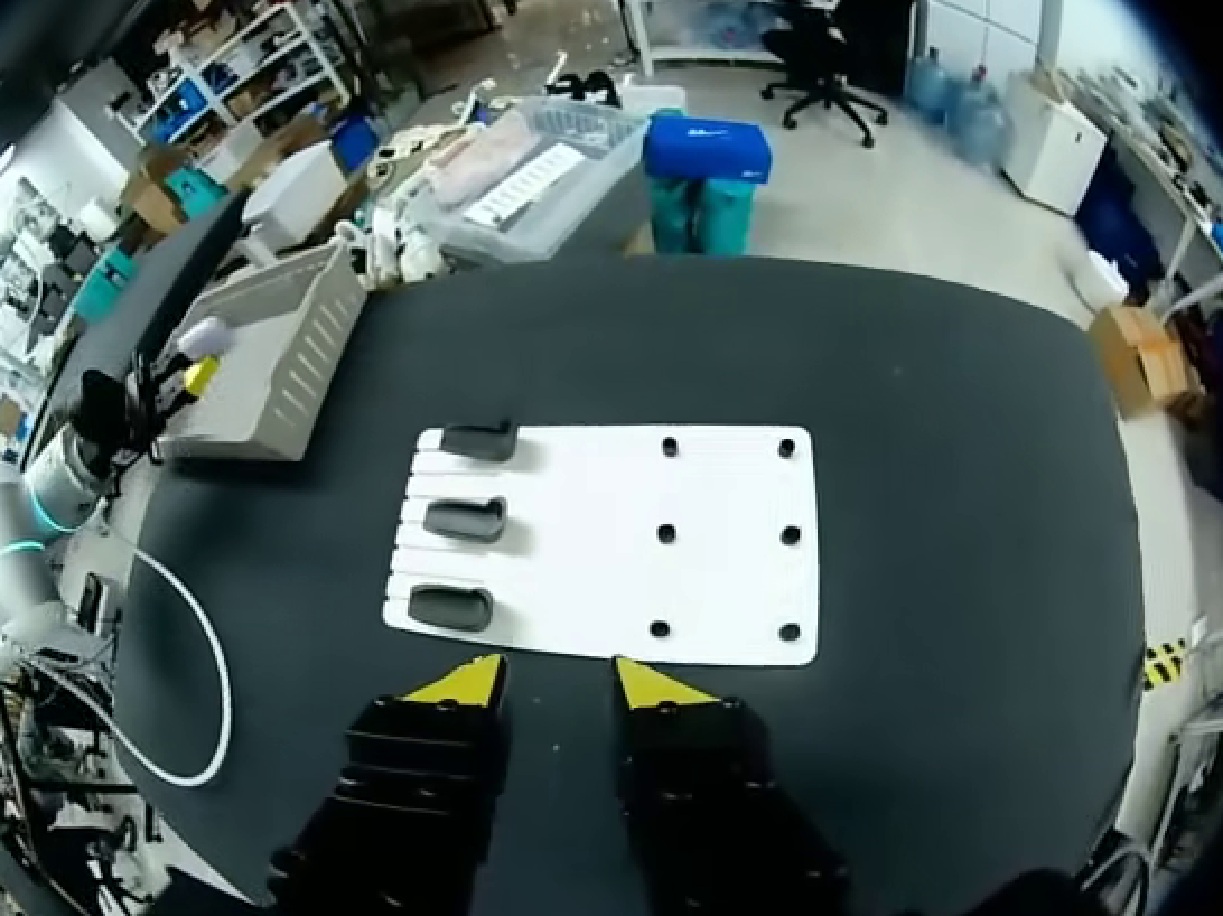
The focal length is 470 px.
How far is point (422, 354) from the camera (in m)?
0.423
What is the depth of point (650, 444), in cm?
32.0
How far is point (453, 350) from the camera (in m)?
0.414
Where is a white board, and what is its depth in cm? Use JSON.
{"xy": [581, 574], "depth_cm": 30.1}
